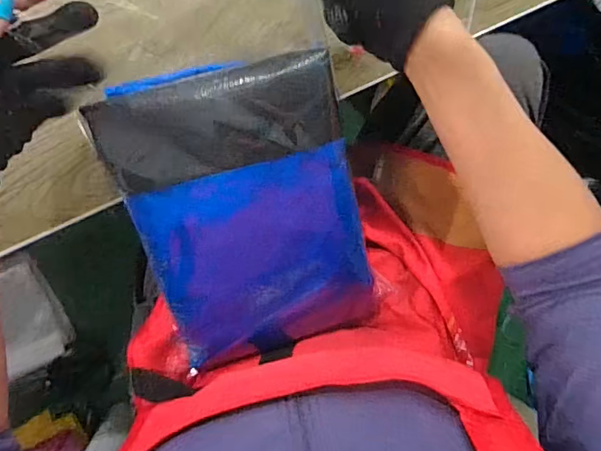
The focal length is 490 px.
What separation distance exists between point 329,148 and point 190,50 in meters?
0.170

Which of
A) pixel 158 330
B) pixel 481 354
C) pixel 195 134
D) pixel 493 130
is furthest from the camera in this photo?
pixel 481 354

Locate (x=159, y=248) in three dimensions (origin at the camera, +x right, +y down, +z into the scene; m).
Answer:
(-0.111, 0.018, 0.385)

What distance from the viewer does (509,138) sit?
1.037ft

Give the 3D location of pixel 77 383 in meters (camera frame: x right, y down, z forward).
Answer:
(-0.404, 0.285, 0.883)

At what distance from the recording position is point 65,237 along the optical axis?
0.866m

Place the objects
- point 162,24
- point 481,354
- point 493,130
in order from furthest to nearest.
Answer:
point 481,354 > point 162,24 > point 493,130

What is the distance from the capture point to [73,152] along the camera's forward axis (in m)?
0.427

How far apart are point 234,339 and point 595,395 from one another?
286 mm

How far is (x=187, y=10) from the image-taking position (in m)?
0.423

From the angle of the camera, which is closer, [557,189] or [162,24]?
[557,189]

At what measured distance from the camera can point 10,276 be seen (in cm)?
82.1

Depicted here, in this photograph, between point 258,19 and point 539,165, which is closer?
point 539,165

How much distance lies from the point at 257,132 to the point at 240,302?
15.5 centimetres

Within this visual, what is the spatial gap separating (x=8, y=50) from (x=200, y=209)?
16.0 centimetres

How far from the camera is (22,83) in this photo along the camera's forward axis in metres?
0.311

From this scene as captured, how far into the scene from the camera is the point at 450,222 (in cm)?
46.7

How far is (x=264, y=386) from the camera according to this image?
13.23 inches

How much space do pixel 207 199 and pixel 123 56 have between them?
156 mm

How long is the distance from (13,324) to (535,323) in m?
0.817

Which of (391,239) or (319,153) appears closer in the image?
(319,153)

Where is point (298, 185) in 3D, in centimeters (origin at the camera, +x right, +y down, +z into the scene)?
(-0.1, -3.1, 38.0)

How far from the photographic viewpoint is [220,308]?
1.409 feet
